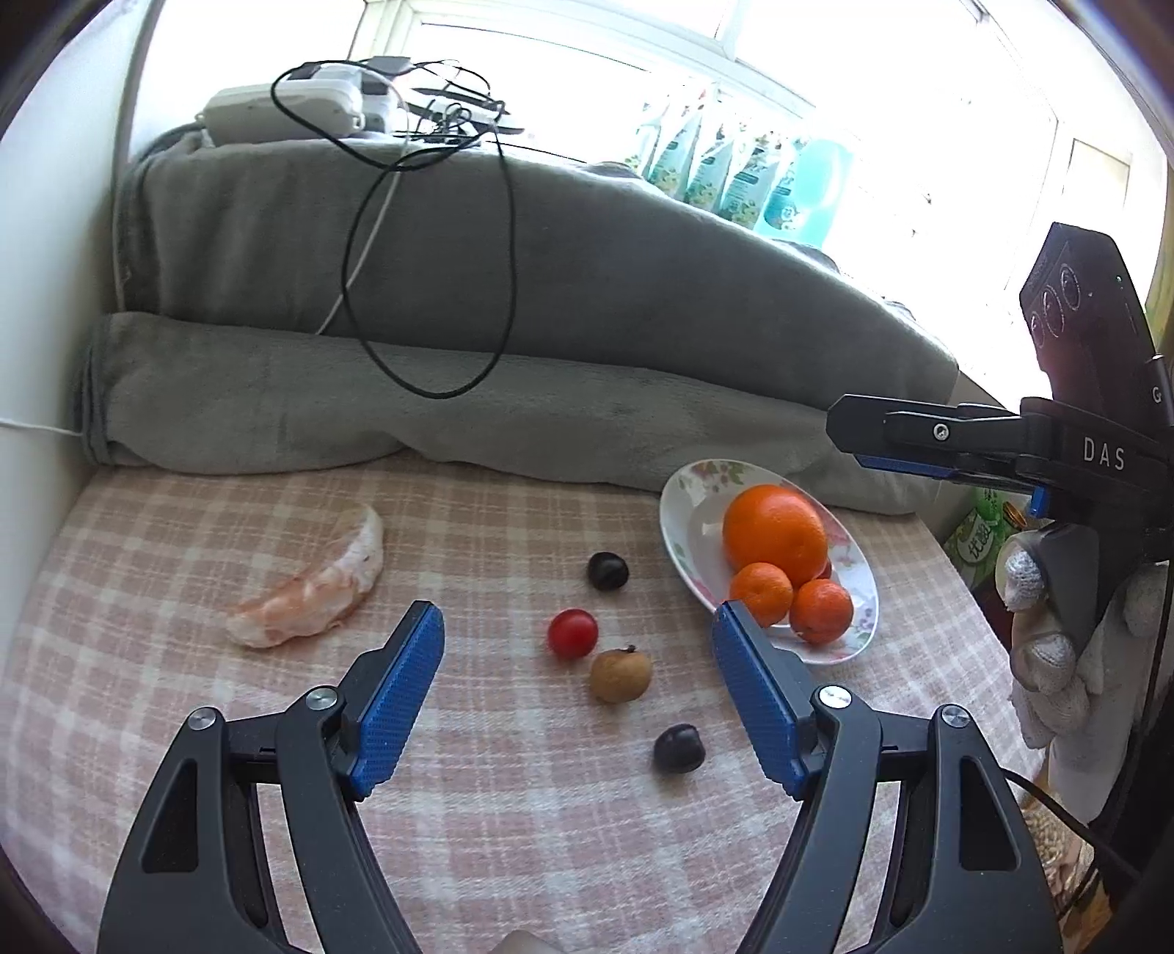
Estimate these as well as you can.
**Question:** Which sideways nudge to the tomato at pixel (573, 633) is the risky one with the peel nearby, right or left from the camera's view?
(A) right
(B) left
**Answer:** B

**Question:** Turned upside down by a half turn, would the image show the peel in its left half?
(A) yes
(B) no
**Answer:** B

